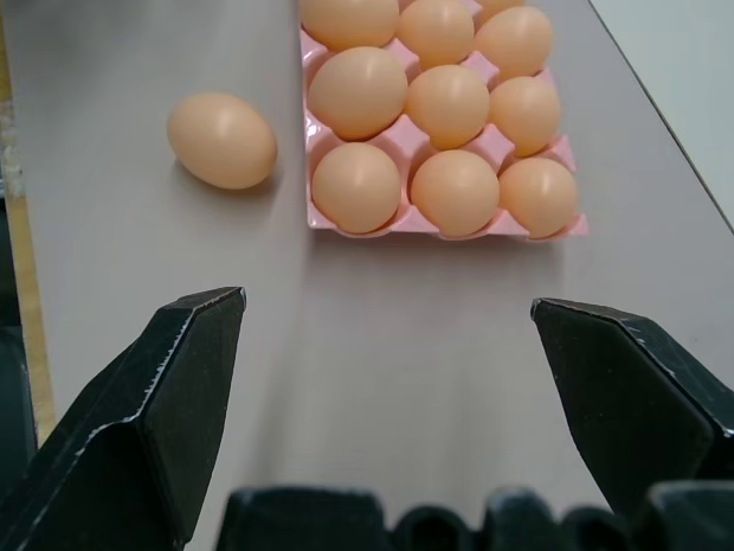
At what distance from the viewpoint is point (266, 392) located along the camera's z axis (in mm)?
190

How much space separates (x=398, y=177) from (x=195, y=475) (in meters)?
0.16

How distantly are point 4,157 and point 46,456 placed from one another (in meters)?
0.21

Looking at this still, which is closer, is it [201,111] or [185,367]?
[185,367]

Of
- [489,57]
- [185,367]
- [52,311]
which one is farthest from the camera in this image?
[489,57]

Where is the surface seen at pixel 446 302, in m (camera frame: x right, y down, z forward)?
(0.038, 0.013, 0.224)

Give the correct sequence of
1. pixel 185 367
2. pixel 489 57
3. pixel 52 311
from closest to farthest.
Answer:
1. pixel 185 367
2. pixel 52 311
3. pixel 489 57

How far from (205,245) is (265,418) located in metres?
0.08

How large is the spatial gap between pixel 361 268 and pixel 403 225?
3.0 cm

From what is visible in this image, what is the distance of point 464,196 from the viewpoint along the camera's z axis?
0.20 meters

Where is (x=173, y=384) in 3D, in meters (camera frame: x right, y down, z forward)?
(-0.027, 0.015, 0.063)

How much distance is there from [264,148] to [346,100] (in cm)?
4.3

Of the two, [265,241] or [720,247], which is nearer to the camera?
[265,241]

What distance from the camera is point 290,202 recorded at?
0.23 metres

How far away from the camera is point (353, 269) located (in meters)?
0.22

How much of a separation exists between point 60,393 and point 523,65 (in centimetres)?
27.0

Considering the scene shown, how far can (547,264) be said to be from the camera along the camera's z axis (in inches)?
9.69

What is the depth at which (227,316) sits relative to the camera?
91 mm

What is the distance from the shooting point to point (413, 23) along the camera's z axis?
0.23 metres

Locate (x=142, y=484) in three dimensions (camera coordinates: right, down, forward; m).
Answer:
(-0.029, 0.027, 0.060)

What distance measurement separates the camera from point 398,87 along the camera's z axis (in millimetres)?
215

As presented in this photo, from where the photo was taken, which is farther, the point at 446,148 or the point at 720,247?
the point at 720,247

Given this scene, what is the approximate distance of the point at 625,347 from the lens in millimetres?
72
